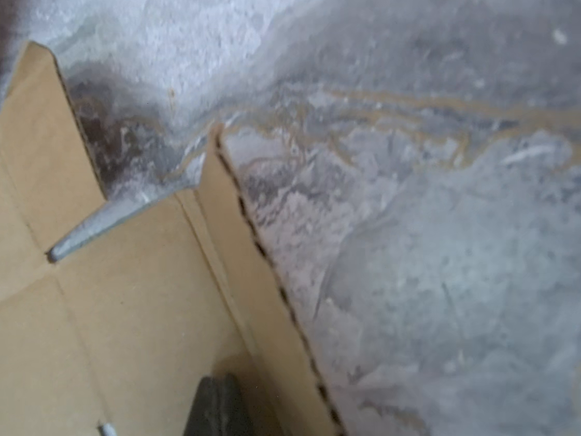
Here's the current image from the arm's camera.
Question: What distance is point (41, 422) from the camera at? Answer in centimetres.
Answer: 10.3 centimetres.

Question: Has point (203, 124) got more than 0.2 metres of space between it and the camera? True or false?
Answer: False.

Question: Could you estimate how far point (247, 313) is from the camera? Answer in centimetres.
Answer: 9.5 centimetres.

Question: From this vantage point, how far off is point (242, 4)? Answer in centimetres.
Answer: 9.4 centimetres.

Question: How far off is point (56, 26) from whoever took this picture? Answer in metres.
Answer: 0.098 metres.

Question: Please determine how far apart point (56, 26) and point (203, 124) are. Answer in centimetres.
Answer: 6.2 centimetres.

